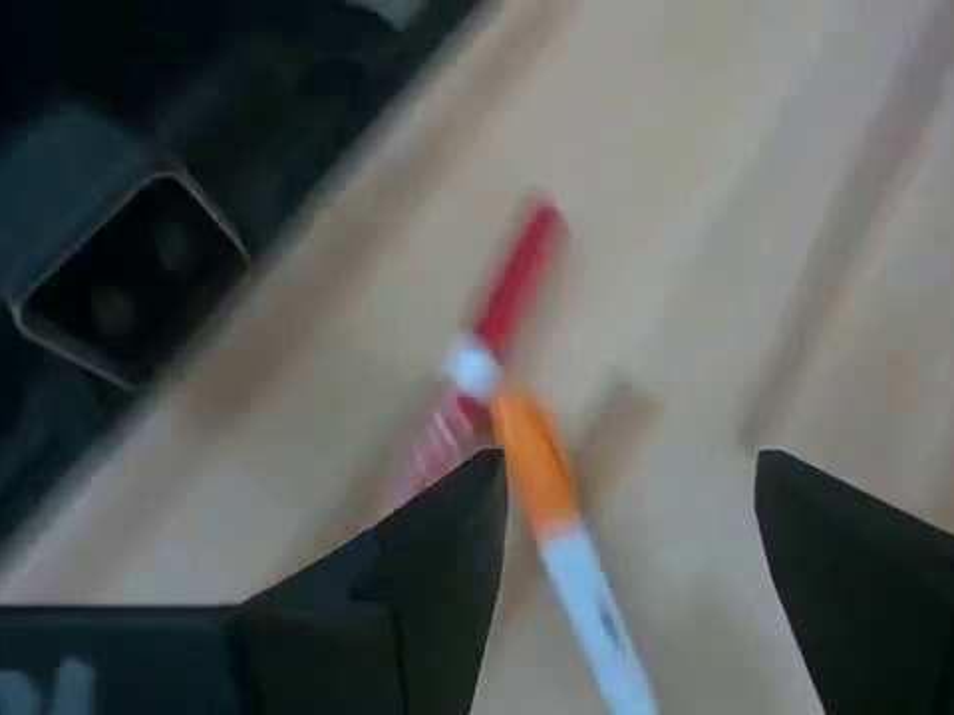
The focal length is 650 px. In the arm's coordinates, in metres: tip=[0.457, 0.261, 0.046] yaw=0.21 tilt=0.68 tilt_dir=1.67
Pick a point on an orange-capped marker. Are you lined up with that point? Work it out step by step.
Orange-capped marker: at (539, 473)
Going straight down, the gripper lands at: (598, 502)
Error right in the image ≈ -0.015 m
Error up in the image ≈ 0.006 m
Image right, in the arm's axes = (cos(yaw), sin(yaw)) = (cos(0.21), sin(0.21)) = (0.978, 0.208)
Image up, in the arm's axes = (-sin(yaw), cos(yaw)) = (-0.208, 0.978)
Move = error right × image right + error up × image up = -0.015 × (0.978, 0.208) + 0.006 × (-0.208, 0.978) = (-0.016, 0.003) m
New position = tip + move = (0.457, 0.261) + (-0.016, 0.003) = (0.441, 0.264) m
Length of the move = √((-0.016)² + 0.003²) = 0.016 m
Lined up (within 0.02 m)? 0.016 < 0.02, so yes
